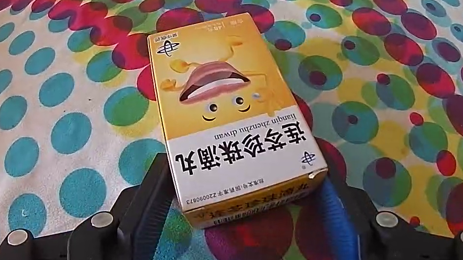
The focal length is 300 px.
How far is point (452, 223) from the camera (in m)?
0.104
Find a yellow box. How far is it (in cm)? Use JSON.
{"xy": [244, 153], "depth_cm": 9.9}
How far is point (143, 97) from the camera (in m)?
0.150
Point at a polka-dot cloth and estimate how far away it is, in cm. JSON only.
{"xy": [35, 118], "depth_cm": 13.9}
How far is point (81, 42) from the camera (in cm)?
17.6
